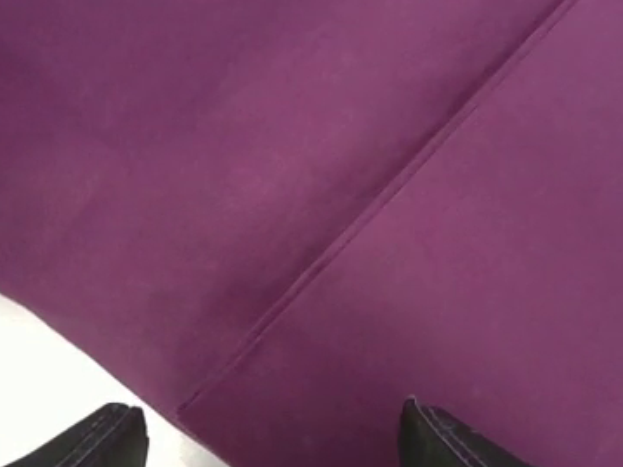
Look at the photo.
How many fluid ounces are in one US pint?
16 US fluid ounces

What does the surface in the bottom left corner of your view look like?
It is a plain, bright white surface.

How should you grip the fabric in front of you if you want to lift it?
Pinch an edge or fold gently between your fingers and lift slowly so it doesn't slip or snag.

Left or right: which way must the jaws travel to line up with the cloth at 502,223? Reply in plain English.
Relative to my fingers, the cloth at 502,223 is on my right.

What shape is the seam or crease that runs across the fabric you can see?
It is a nearly straight diagonal line.

